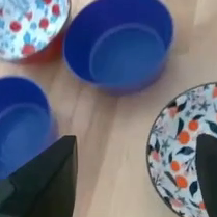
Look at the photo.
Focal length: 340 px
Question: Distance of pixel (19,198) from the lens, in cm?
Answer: Looks like 6.7cm.

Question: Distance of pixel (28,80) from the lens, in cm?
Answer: Looks like 35.6cm.

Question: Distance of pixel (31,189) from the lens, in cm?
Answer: Looks like 7.0cm.

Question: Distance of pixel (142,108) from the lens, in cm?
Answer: Looks like 35.7cm.

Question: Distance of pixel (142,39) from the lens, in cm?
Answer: Looks like 39.0cm.

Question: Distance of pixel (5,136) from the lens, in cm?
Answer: Looks like 39.3cm.

